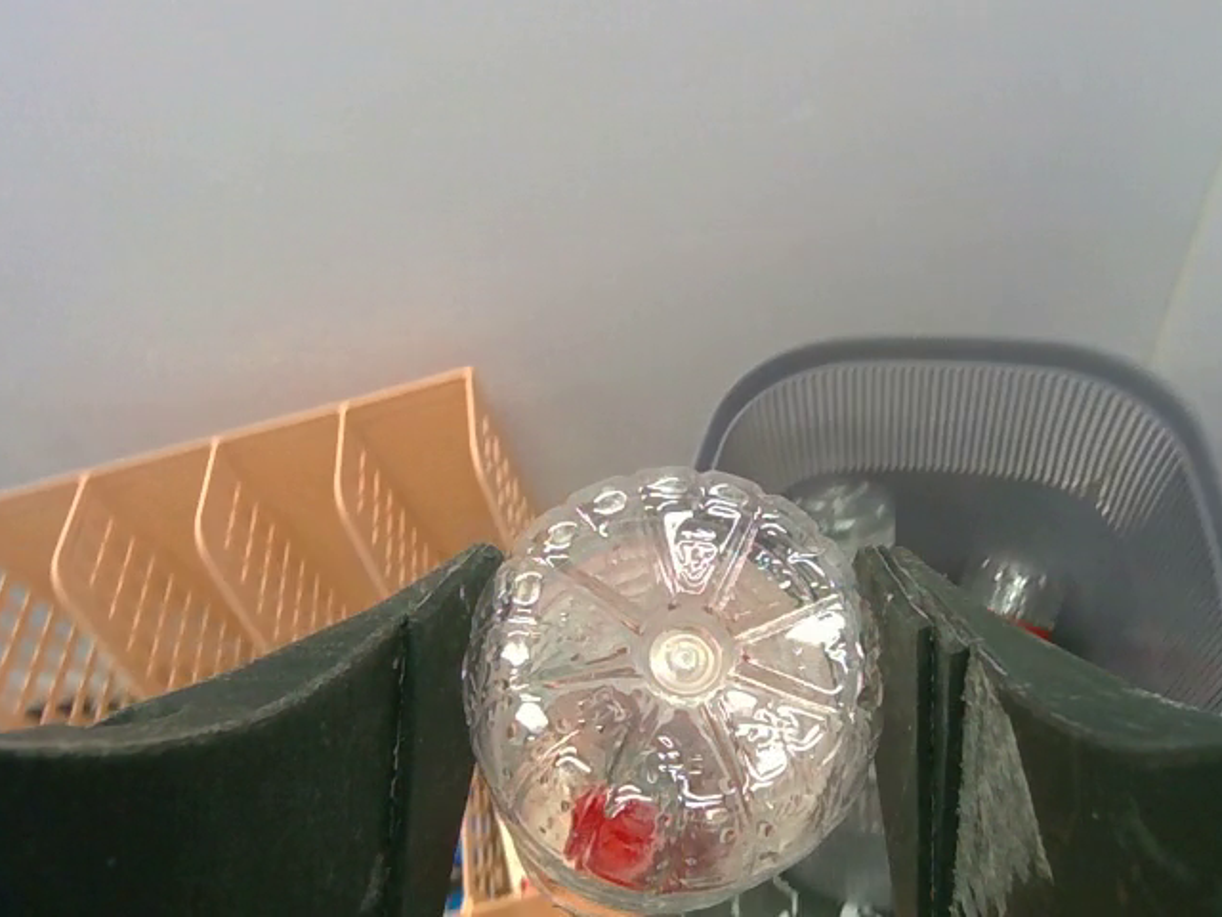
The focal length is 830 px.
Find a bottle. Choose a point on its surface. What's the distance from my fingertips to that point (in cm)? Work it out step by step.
Where the fingertips would meet: pixel (682, 562), depth ≈ 14.9 cm
Bottle: pixel (674, 658), depth ≈ 12.4 cm
Ahead = object depth - fingertip depth = 12.4 - 14.9 = -2.5 cm
Right of the fingertips ≈ 0.0 cm
Down from the fingertips ≈ 1.2 cm
Total distance = √(ahead² + right² + down²) = √((-2.5)² + 0.0² + 1.2²) = 2.8 cm
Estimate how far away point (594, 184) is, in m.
0.488
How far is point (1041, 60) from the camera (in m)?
0.461
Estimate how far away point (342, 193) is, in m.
0.471
